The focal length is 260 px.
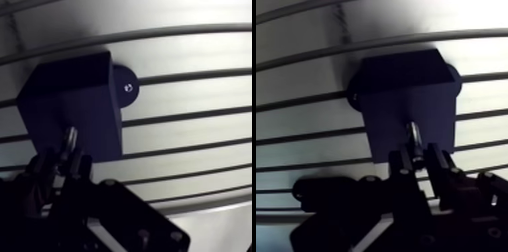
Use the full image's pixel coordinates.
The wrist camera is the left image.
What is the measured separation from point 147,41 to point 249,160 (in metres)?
0.23

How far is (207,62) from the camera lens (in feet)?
0.81

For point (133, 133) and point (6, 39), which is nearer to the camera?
point (6, 39)

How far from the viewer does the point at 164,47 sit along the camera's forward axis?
237 millimetres

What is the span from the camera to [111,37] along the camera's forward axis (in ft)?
0.77

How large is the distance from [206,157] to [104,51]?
19.1 cm

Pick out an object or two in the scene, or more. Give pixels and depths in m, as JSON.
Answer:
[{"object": "round black disc", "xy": [127, 87], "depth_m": 0.246}]

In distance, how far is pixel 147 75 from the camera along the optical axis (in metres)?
0.25

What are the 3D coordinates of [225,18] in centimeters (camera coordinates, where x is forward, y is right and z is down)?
(21.9, 9.7, -10.4)

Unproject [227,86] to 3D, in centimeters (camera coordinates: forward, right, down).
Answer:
(26.5, 11.2, -4.4)

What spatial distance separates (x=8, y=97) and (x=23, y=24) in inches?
3.38

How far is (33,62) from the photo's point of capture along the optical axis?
239mm

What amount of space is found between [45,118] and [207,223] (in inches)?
13.89

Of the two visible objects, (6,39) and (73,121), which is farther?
(6,39)

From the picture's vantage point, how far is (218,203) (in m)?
0.39

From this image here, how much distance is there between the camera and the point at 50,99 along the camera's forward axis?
0.611 feet

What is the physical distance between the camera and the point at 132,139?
0.994 feet

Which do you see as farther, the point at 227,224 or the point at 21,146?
the point at 227,224
